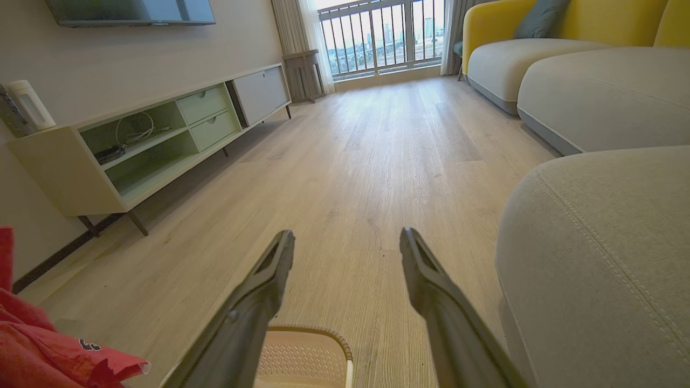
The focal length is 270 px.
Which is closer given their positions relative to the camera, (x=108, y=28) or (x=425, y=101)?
(x=108, y=28)

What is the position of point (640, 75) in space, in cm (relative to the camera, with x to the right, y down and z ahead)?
(90.2, -36.2, 76.6)

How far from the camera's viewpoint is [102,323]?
794 mm

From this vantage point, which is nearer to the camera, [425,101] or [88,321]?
[88,321]

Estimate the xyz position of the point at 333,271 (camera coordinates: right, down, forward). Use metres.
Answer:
(-0.033, 0.235, 0.805)

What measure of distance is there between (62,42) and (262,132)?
1.464m

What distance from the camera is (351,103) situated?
2931 millimetres

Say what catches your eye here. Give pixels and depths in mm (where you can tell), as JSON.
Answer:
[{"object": "balcony window", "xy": [377, 37]}, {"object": "low pale media cabinet", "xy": [140, 145], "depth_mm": 1214}, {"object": "grey seat", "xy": [598, 259], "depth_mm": 278}]

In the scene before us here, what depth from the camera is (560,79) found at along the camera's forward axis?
1.063 metres

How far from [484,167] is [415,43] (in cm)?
326.8

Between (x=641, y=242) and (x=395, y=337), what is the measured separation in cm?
47.1

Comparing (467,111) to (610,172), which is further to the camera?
(467,111)

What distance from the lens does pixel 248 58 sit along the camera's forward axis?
2690 millimetres

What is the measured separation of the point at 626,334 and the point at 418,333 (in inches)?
16.72

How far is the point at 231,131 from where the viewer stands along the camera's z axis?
180.6 cm

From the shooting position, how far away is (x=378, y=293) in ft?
2.309

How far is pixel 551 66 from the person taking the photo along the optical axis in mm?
1177

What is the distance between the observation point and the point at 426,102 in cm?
237.3
